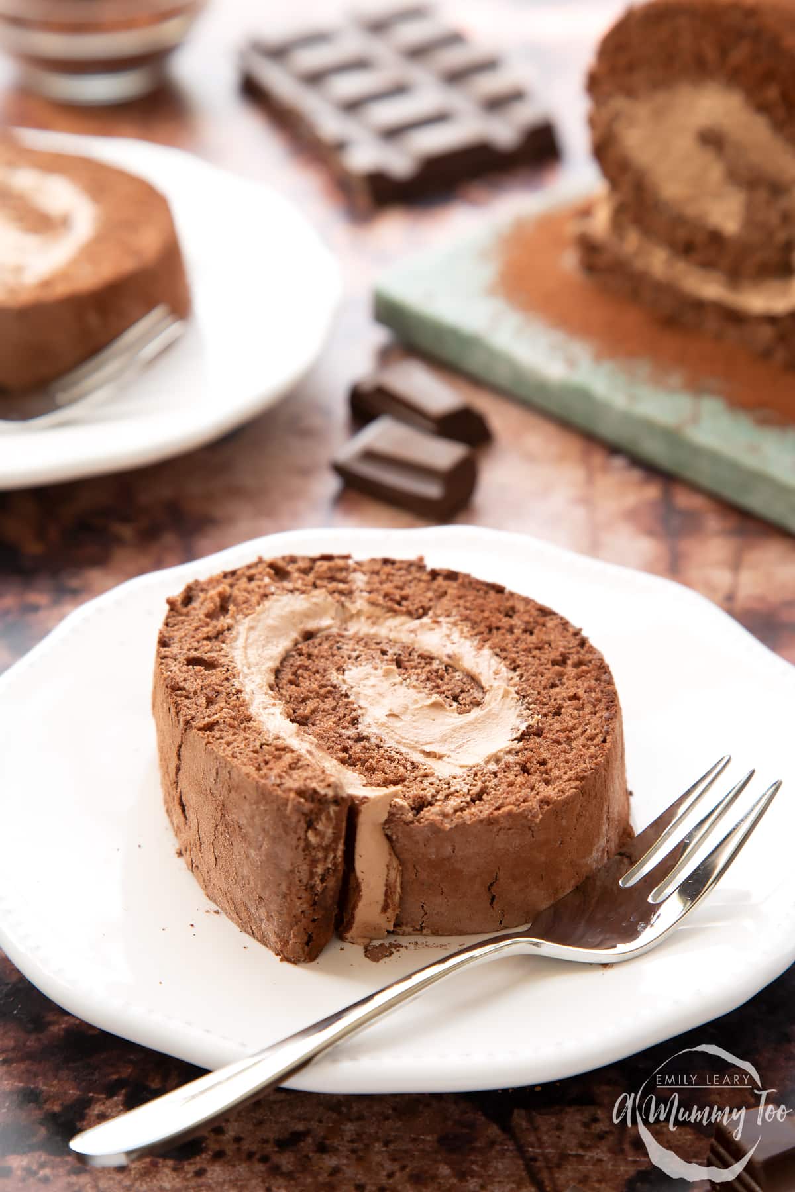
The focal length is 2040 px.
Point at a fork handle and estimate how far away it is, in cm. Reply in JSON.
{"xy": [262, 1066], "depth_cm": 31.6}
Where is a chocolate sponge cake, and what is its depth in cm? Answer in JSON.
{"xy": [383, 749], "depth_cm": 36.0}
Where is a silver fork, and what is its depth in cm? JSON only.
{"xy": [556, 934], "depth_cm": 34.5}
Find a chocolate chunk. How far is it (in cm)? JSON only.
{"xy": [408, 469], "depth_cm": 49.1}
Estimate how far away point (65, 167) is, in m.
0.554
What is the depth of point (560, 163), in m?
0.661
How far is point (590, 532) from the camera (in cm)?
48.7
